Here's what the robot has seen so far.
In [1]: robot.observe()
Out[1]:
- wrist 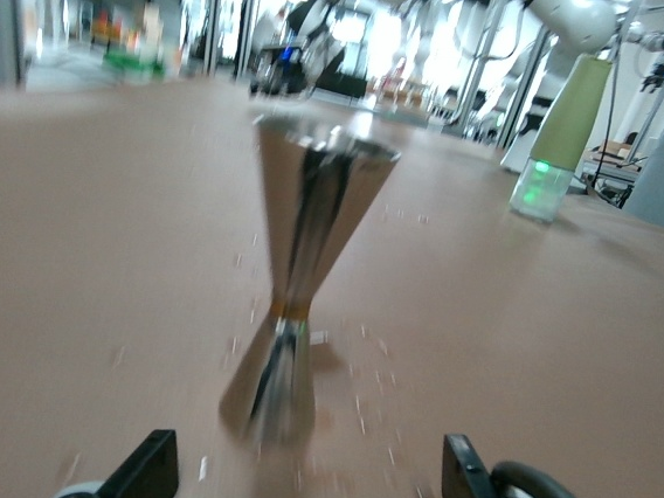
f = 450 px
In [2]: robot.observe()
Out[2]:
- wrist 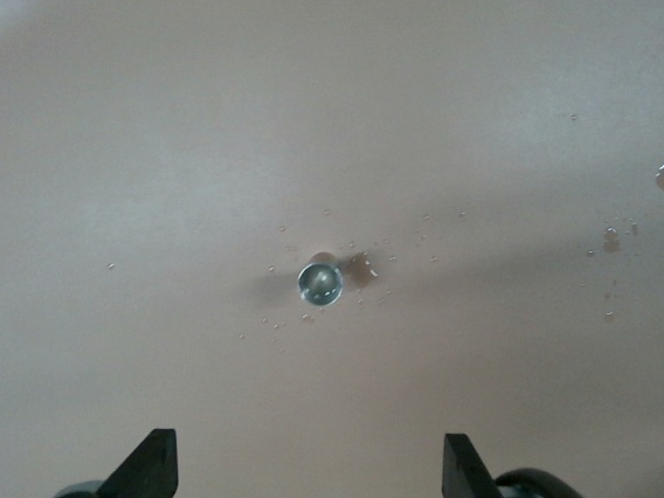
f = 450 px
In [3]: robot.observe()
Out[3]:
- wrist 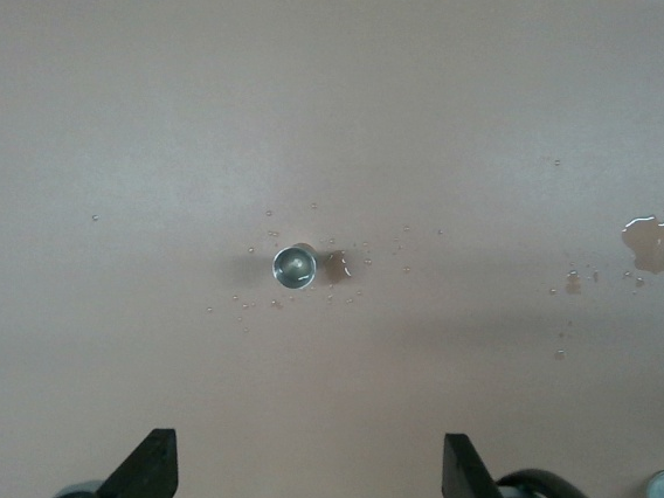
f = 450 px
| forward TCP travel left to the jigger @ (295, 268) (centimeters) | 36.1 |
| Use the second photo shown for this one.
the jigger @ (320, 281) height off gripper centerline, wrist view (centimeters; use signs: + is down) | -3.6 |
